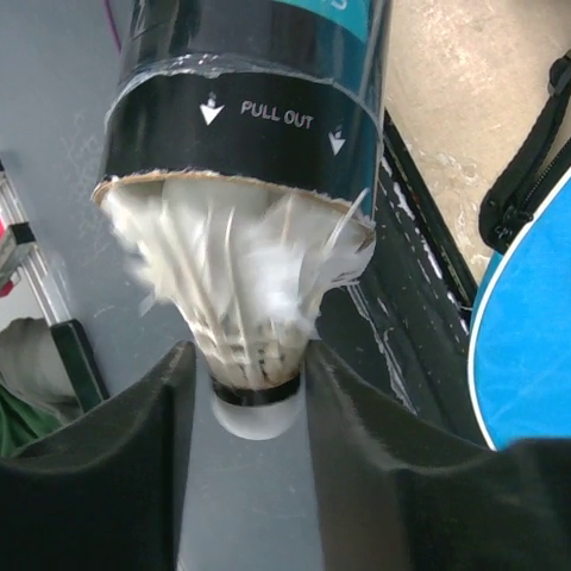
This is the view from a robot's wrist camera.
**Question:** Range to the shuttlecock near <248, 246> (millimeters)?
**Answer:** around 114 millimetres

